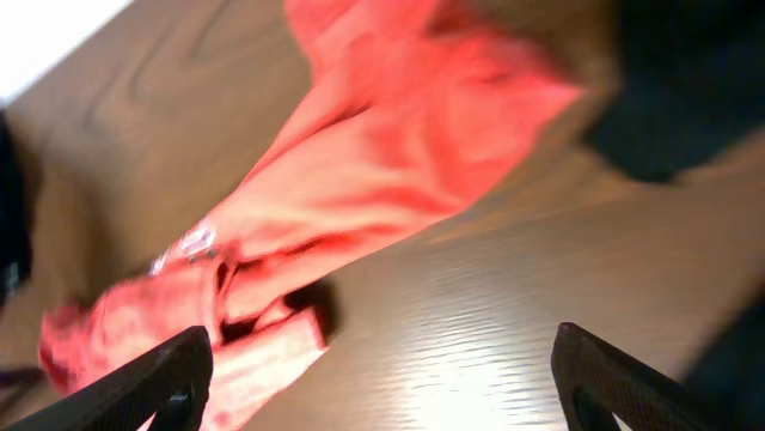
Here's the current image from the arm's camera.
How much reach is still needed along the approach axis to get level with the navy garment near (686,109)? In m, please. Answer in JSON.
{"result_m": 0.145}
What direction, left or right, puts the gripper in line with the navy garment near (686,109)? Answer in JSON.
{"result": "right"}
What vertical correction in the tool frame aligns the tool tip with the navy garment near (686,109)? In m, please. Answer in JSON. Count up as positive.
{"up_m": 0.036}
